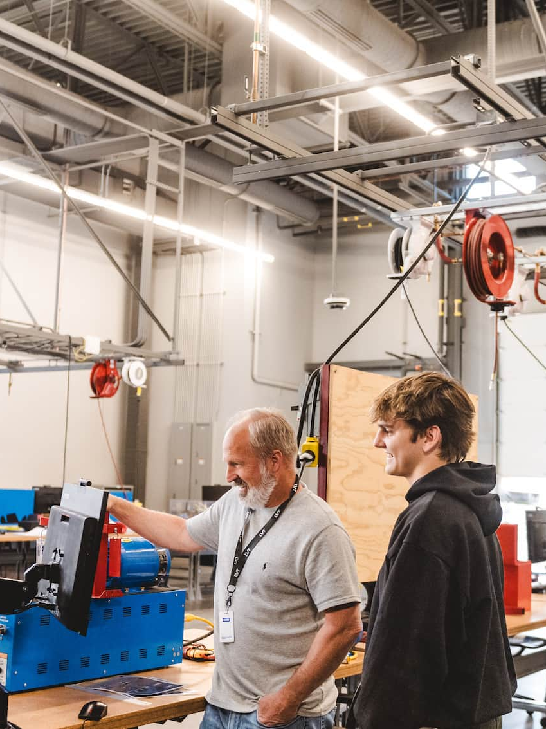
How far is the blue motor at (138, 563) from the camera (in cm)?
301.0
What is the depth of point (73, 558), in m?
2.490
